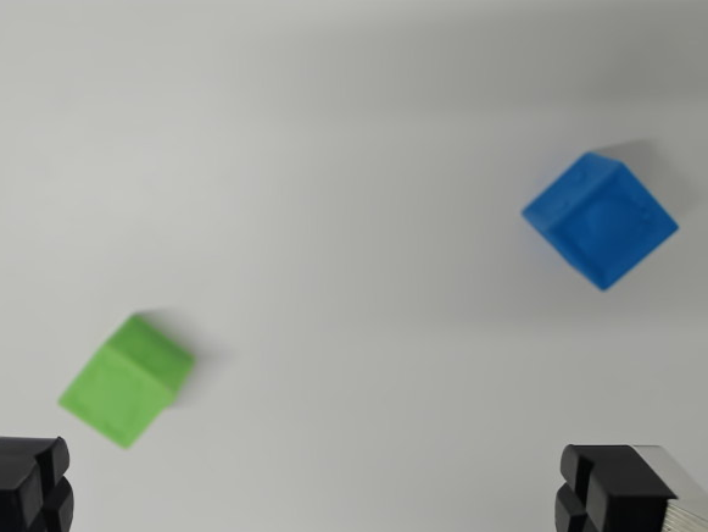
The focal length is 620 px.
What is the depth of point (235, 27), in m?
0.369
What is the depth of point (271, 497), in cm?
47.1
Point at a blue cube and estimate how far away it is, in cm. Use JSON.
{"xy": [598, 214], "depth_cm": 35.0}
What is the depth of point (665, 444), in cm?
44.9
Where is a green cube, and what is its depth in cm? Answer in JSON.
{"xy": [132, 378], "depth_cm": 38.9}
